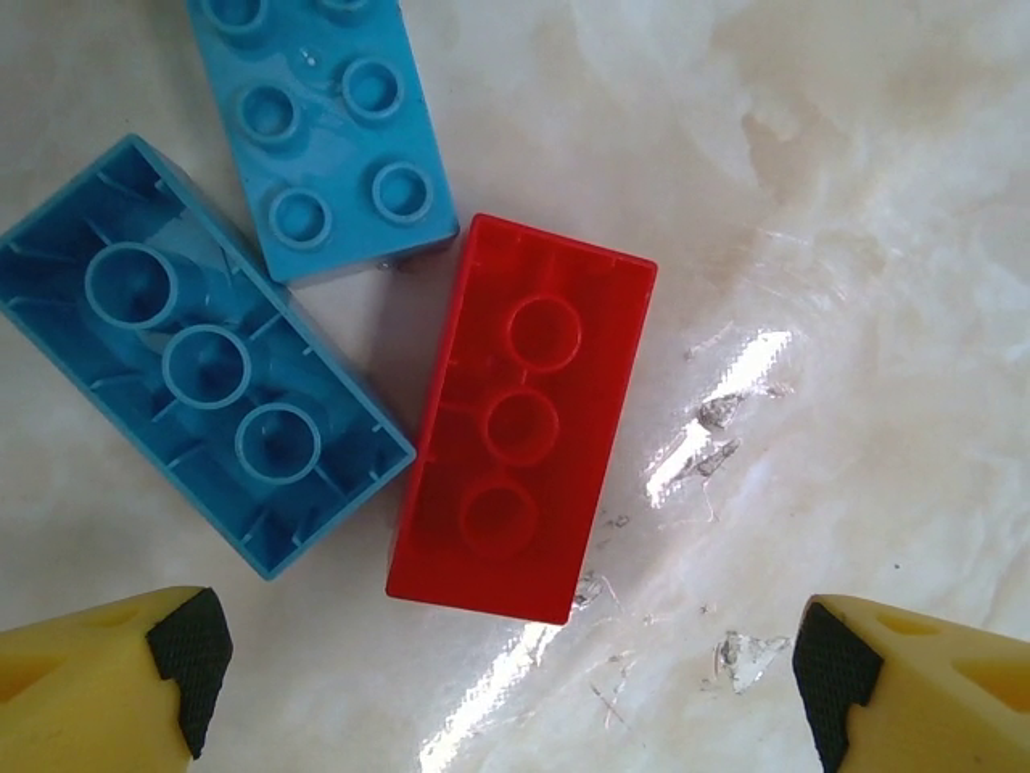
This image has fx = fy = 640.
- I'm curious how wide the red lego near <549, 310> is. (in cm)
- 3.2 cm wide.
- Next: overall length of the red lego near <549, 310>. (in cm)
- 6.3 cm end to end.
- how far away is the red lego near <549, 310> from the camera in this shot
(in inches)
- Somewhere near 4.2 in.
